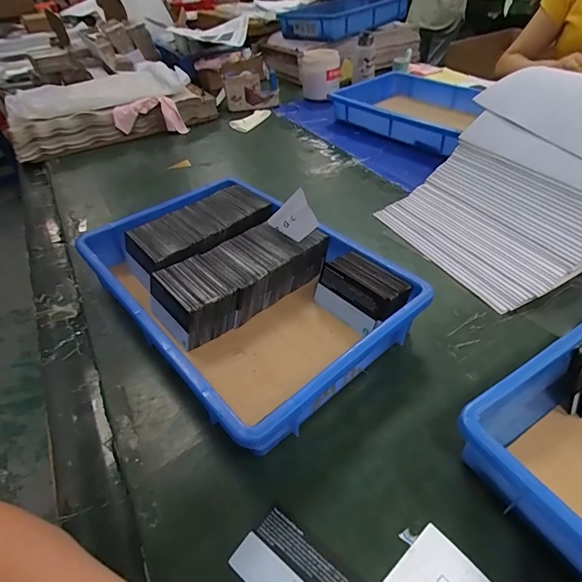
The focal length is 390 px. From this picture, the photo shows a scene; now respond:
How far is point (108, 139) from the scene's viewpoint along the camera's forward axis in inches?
32.15

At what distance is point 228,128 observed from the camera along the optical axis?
87.1 cm

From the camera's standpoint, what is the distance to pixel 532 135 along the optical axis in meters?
0.528

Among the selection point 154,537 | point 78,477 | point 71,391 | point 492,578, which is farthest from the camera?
point 71,391

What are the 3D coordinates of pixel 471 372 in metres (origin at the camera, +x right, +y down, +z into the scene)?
(0.179, 0.081, 0.381)

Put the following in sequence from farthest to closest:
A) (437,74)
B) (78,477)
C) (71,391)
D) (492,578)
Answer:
(437,74) → (71,391) → (78,477) → (492,578)

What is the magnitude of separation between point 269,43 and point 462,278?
3.691 feet

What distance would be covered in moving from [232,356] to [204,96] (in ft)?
2.463

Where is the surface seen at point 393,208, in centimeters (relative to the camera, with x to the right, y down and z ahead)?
(15.6, -12.5, 58.9)

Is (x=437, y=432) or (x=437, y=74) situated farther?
(x=437, y=74)

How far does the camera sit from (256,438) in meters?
0.280

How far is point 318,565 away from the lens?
27.2 centimetres

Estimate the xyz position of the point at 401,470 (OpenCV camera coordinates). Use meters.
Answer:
(0.091, 0.147, 0.316)

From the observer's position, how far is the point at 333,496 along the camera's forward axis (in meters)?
0.306

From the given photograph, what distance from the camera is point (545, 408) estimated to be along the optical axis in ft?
1.135

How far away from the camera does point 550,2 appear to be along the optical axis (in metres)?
0.991

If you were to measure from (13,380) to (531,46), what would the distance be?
1.870 m

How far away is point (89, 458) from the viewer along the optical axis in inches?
13.73

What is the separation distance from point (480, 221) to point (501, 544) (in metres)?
0.390

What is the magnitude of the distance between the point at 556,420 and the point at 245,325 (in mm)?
306

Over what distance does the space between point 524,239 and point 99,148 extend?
81.8 centimetres

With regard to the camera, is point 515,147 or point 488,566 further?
point 515,147

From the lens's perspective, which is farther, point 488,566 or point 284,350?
point 284,350
